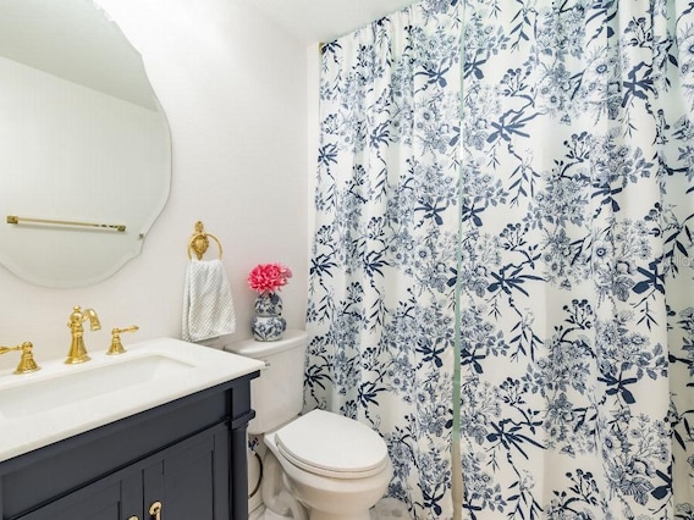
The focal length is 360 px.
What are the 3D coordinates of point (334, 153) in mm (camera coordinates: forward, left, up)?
(1891, 69, 564)

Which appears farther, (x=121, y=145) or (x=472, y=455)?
(x=472, y=455)

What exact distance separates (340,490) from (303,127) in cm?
171

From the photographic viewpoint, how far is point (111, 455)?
0.74m

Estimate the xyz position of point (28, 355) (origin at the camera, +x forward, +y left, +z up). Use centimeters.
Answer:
(95, 87, -26)

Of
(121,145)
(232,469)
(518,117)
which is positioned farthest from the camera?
(518,117)

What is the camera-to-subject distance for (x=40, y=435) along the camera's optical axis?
618mm

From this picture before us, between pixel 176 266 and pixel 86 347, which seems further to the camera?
pixel 176 266

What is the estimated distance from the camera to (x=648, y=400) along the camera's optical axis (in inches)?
47.0

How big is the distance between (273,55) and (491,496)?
2208 mm

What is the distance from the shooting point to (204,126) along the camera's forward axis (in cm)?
147

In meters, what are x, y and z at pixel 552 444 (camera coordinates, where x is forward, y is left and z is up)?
(1.39, -0.78, -0.70)

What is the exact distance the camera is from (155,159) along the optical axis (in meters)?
1.30

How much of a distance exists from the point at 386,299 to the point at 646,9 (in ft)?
4.63

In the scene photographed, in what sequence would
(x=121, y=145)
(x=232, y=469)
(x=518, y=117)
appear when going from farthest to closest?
(x=518, y=117) > (x=121, y=145) > (x=232, y=469)

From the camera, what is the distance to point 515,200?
4.71 feet

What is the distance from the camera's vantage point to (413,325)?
1.64m

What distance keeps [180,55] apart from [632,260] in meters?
1.81

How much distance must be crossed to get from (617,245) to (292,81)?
65.2 inches

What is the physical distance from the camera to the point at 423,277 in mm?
1607

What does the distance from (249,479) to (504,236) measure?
5.05 feet

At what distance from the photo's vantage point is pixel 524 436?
1389mm
